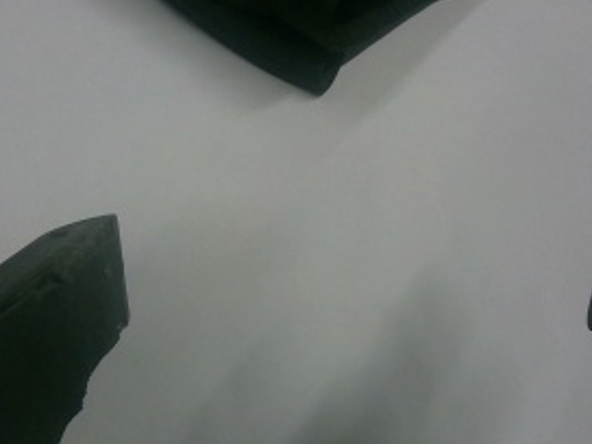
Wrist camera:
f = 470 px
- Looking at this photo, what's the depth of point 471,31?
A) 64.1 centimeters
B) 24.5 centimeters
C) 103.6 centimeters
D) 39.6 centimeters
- B)
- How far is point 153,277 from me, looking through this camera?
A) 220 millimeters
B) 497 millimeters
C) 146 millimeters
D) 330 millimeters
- C)
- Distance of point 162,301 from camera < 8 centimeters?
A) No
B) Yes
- A)
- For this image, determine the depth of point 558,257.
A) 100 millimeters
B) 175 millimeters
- B)
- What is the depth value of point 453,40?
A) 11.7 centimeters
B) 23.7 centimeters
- B)
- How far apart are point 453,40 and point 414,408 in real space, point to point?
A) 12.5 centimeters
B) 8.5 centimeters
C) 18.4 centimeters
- C)
